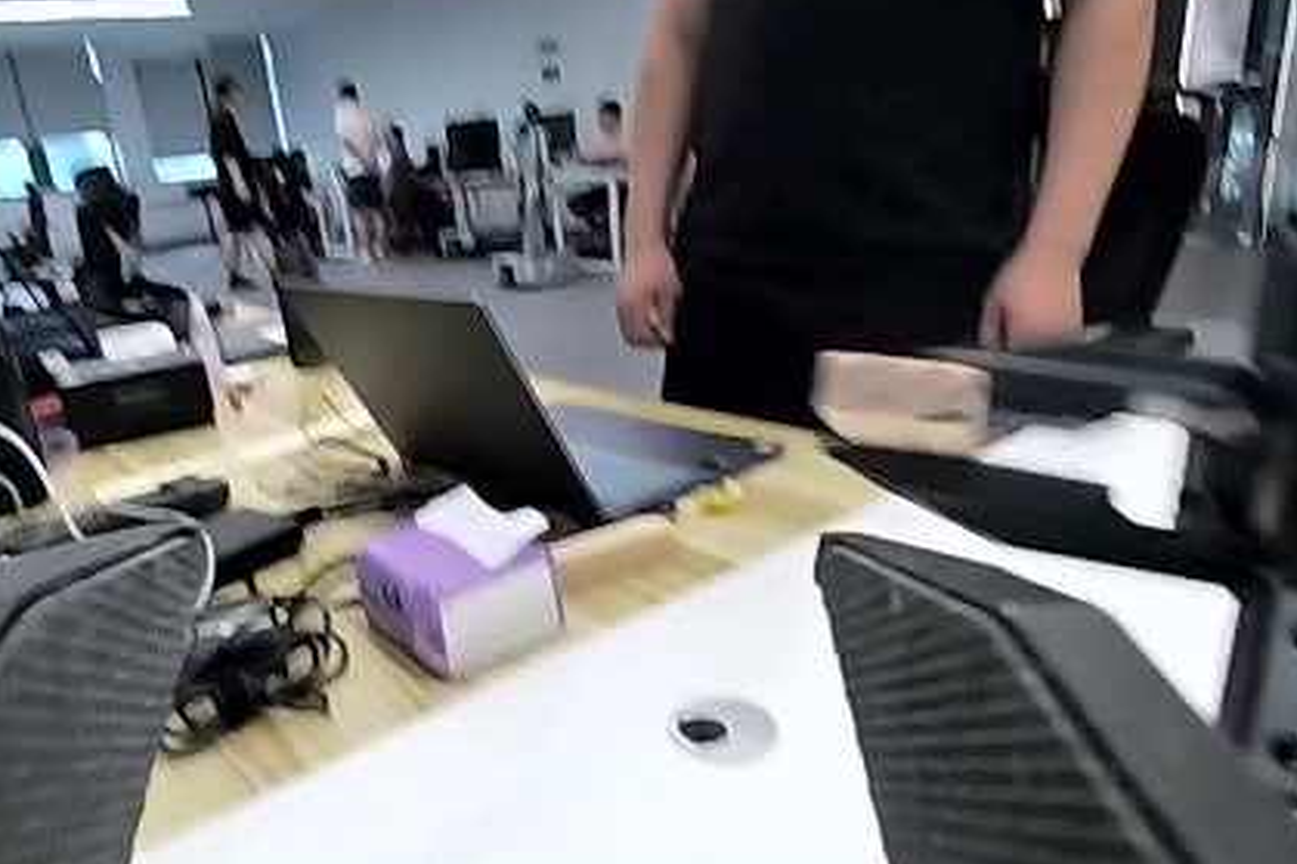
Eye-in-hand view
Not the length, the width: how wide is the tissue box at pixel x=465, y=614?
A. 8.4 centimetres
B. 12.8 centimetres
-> A
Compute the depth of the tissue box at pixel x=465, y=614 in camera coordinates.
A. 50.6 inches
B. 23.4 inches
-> B
